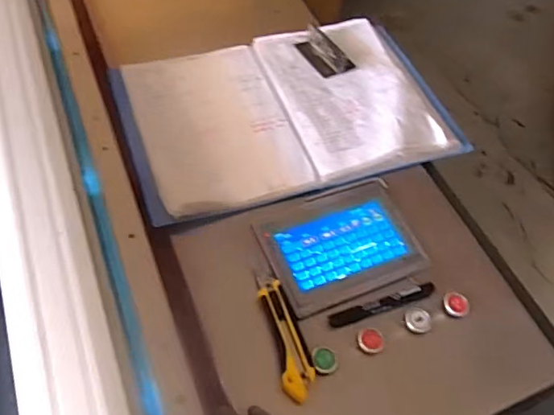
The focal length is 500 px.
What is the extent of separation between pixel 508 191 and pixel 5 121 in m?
1.536

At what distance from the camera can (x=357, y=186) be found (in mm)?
685

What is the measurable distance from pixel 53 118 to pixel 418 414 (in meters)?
0.536

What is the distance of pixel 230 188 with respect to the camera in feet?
2.139

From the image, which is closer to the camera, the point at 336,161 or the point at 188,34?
the point at 336,161

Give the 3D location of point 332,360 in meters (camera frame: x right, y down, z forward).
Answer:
(0.061, 0.170, 0.548)

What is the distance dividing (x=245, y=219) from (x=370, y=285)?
179 millimetres

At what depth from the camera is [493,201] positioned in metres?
1.614

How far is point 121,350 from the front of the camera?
1.407 ft

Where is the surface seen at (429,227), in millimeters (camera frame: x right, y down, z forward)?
(202, 26, 656)

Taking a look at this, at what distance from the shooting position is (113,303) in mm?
453

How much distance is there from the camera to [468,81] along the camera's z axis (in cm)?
201.1

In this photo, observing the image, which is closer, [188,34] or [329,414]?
[329,414]

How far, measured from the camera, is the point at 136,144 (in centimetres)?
69.4

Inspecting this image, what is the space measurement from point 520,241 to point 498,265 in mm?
1030

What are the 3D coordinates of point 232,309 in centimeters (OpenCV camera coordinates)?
(-5.3, 12.0, 58.4)

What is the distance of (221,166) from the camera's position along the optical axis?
0.672 meters

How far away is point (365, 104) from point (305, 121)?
0.330 ft

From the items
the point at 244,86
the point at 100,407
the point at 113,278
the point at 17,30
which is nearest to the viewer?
the point at 100,407

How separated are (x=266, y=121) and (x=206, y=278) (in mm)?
259

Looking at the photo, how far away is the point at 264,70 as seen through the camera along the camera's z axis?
0.787 metres

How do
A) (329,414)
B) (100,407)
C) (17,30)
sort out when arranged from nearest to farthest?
1. (100,407)
2. (329,414)
3. (17,30)
